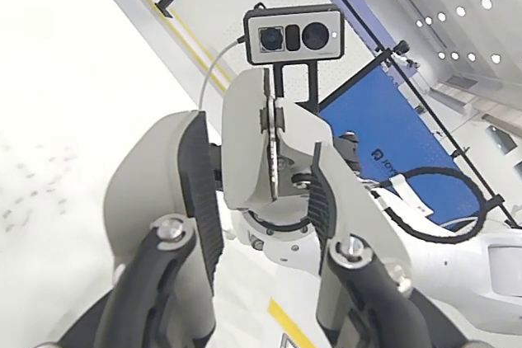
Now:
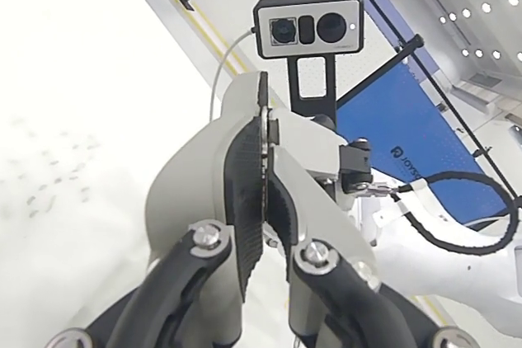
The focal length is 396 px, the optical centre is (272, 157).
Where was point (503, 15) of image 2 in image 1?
[477, 18]
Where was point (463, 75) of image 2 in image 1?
[440, 77]
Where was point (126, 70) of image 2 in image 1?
[103, 80]
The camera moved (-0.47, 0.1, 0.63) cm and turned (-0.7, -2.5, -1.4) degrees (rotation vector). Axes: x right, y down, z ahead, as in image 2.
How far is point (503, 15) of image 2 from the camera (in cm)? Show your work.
In image 1: (477, 18)
Lens distortion: too large to triangulate
Depth by eye ≈ 641.0 cm
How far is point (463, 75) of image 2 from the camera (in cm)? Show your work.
In image 1: (440, 77)
Lens distortion: small
Without the rotation = (440, 77) rotated by (0.7, 2.5, 1.4) degrees = (463, 75)
Shift in x = 463 - 463 = 0 px, too small to triangulate
Depth by eye ≈ 694.2 cm
